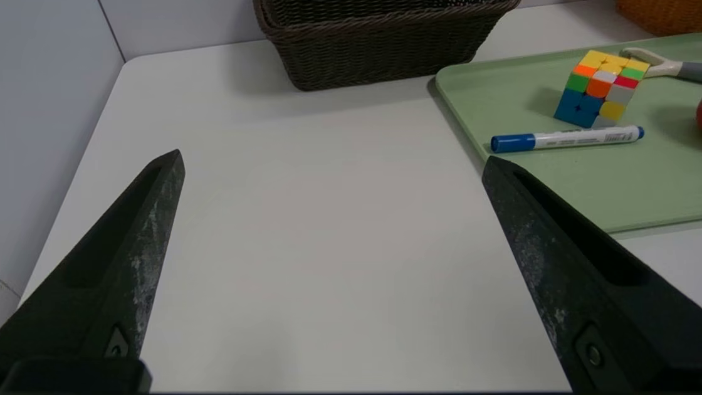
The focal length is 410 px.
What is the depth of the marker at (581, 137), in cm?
39.1
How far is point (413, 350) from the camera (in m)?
0.279
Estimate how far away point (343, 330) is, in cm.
29.5
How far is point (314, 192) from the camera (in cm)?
39.4
